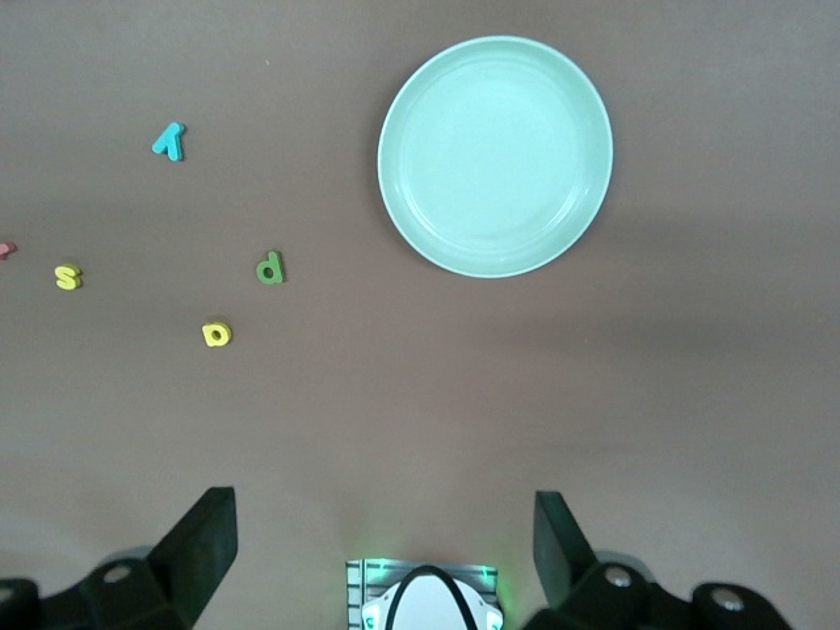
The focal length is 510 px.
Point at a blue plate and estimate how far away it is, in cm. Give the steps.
Pixel: (496, 138)
Edge pixels: (396, 223), (595, 89)
Span in the image = √((595 − 396)² + (223 − 89)²) = 240 px
True span ≈ 19.7 cm
Depth = focal length × true span ÷ span in the image = 510 × 19.7 ÷ 240 = 41.9 cm
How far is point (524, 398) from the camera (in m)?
0.553
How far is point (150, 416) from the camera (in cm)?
57.8
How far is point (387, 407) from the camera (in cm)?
56.3
